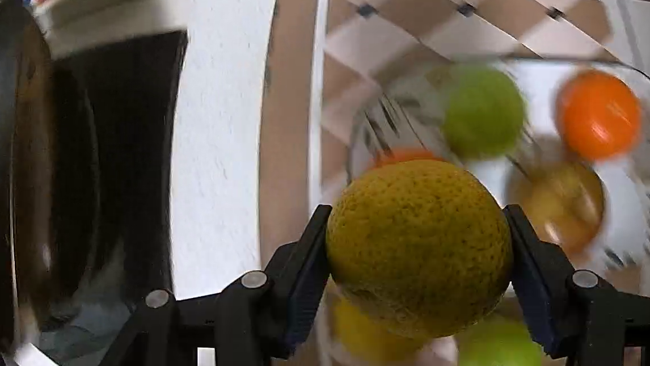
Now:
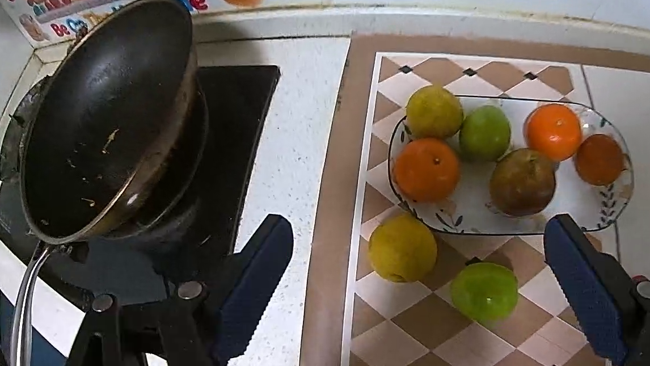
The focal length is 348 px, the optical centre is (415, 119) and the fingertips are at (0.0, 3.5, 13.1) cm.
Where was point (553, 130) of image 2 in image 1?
[601, 123]
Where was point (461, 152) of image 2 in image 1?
[457, 142]
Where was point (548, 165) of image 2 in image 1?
[593, 176]
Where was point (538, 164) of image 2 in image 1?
[587, 195]
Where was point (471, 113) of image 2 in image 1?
[470, 86]
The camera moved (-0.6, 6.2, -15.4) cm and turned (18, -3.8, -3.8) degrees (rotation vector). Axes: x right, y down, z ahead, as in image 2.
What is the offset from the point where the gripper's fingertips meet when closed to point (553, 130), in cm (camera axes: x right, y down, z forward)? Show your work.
Same point in image 1: (601, 123)
Lens distortion: large, but it has little effect on this depth
Without the rotation = (601, 123) rotated by (-18, 3.8, 3.8) degrees = (640, 254)
Disparity in y = 254 - 130 = 124 px
Pixels from centre = 254 - 119 = 135 px
Depth = (focal length × move down - pixels from centre × move ahead) / disparity = (348 × 6.2 - 135 × (-15.4)) / 124 = (2157.6 - (-2079)) / 124 = 4236.6 / 124 = 34.2 cm
Right of the camera ≈ 14.4 cm
Down from the camera ≈ 1.2 cm
From the fingertips = (right, down, depth) - fingertips = (14.4, 1.2, 34.2) - (0.0, 3.5, 13.1) = (14.4, -2.3, 21.1) cm
If I closed now, would that point be between the fingertips? no
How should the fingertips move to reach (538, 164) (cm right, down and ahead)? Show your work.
Same point in image 1: (587, 195)
Lens distortion: large, but it has little effect on this depth
Without the rotation = (587, 195) rotated by (-18, 3.8, 3.8) degrees = (634, 344)
Disparity in y = 344 - 164 = 180 px
Pixels from centre = 344 - 119 = 225 px
Depth = (focal length × move down - pixels from centre × move ahead) / disparity = (348 × 6.2 - 225 × (-15.4)) / 180 = (2157.6 - (-3465)) / 180 = 5622.6 / 180 = 31.2 cm
Right of the camera ≈ 11.6 cm
Down from the camera ≈ 4.2 cm
From the fingertips = (right, down, depth) - fingertips = (11.6, 4.2, 31.2) - (0.0, 3.5, 13.1) = (11.6, 0.7, 18.1) cm
If I closed now, would that point be between the fingertips? no
